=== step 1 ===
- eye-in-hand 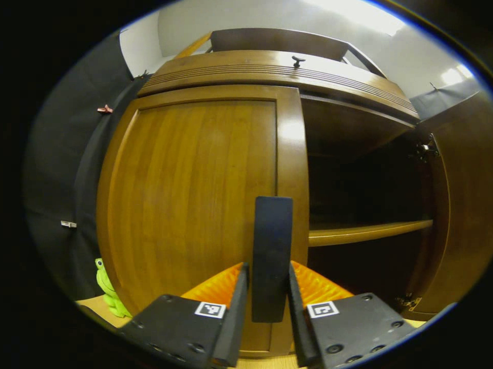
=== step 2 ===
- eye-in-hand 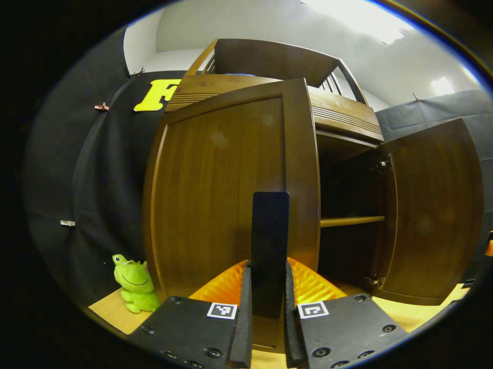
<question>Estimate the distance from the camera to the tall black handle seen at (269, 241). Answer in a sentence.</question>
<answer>That's 12.2 centimetres.</answer>
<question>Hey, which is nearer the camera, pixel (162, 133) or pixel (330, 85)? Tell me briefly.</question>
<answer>Pixel (162, 133).</answer>
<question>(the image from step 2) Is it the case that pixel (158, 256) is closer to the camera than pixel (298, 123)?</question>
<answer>no</answer>
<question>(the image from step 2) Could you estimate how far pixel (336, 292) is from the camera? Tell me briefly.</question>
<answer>6.6 centimetres from the camera.</answer>
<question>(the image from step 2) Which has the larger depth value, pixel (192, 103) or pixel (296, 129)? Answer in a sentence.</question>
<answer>The farther one is pixel (192, 103).</answer>
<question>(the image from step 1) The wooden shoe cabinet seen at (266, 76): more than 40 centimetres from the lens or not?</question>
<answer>no</answer>
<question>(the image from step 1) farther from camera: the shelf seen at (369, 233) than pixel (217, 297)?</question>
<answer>yes</answer>
